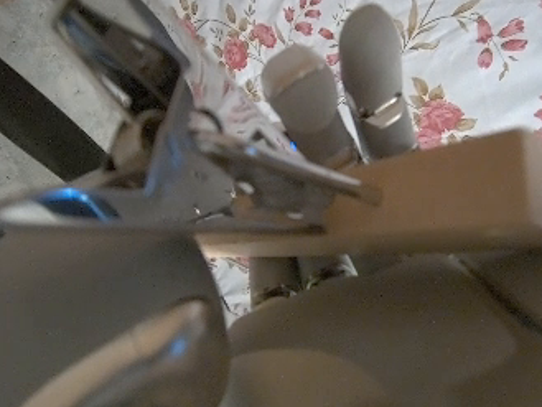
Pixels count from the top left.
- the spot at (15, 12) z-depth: 77.6 centimetres.
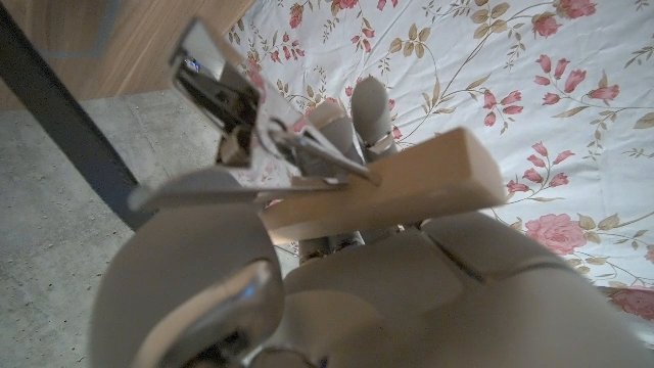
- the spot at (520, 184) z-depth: 41.3 centimetres.
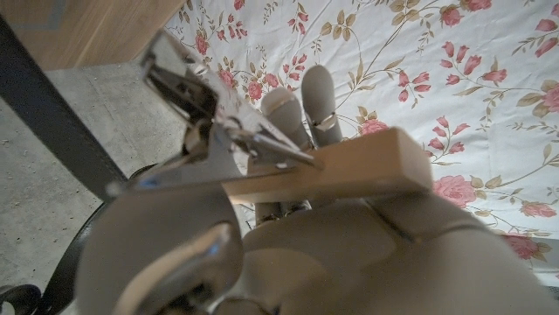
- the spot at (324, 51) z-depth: 44.0 centimetres.
